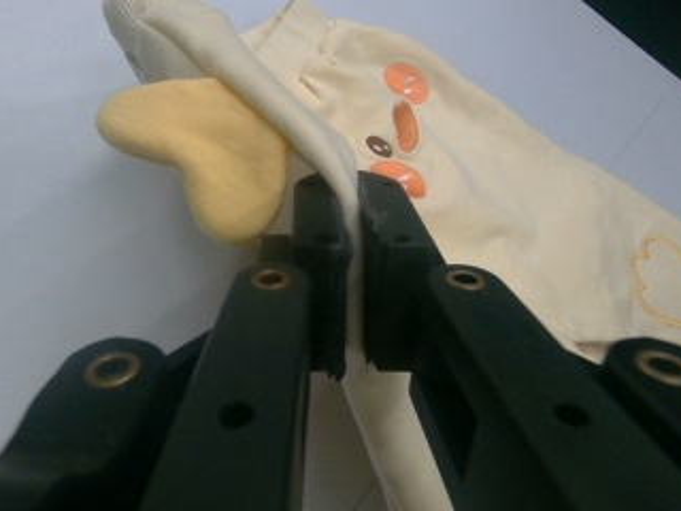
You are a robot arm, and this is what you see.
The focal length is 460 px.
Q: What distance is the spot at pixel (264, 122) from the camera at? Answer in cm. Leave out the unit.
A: 11.8
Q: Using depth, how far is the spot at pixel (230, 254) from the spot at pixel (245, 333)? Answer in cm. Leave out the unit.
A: 14.0
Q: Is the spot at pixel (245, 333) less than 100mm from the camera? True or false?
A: true
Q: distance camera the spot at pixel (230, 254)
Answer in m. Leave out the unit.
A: 0.202
